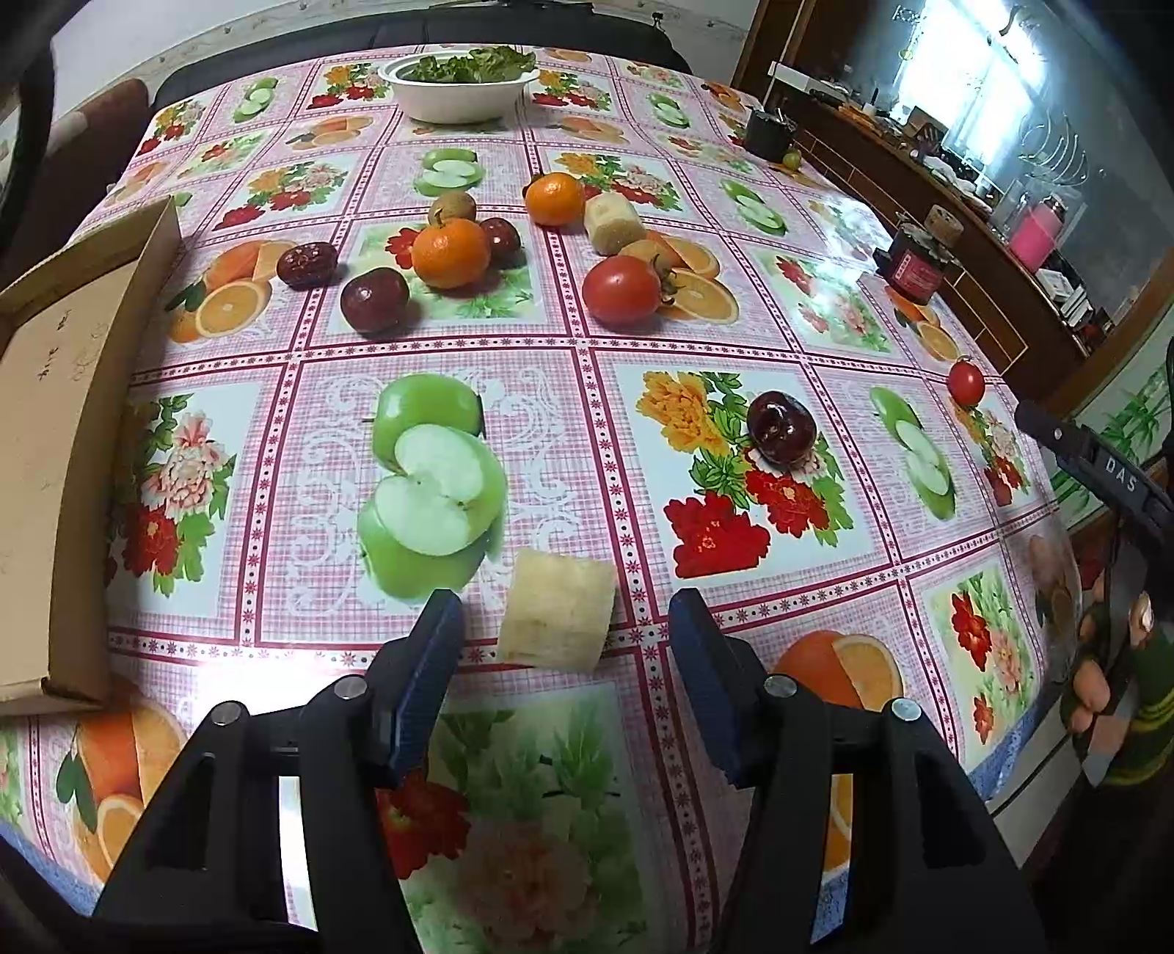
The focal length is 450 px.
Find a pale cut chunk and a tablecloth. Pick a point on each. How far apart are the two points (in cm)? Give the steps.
Pale cut chunk: pixel (557, 613), depth ≈ 10.3 cm
Tablecloth: pixel (551, 410), depth ≈ 16.6 cm
Gap in the image plane ≈ 5.7 cm
Depth gap = 16.6 - 10.3 = 6.3 cm
Straight-line distance = √(gap in the image plane² + depth gap²) = √(5.7² + 6.3²) = 8.5 cm
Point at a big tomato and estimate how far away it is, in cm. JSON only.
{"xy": [622, 290], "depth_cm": 17.7}
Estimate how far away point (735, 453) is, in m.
0.17
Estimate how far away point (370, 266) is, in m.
0.20
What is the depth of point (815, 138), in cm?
82.7
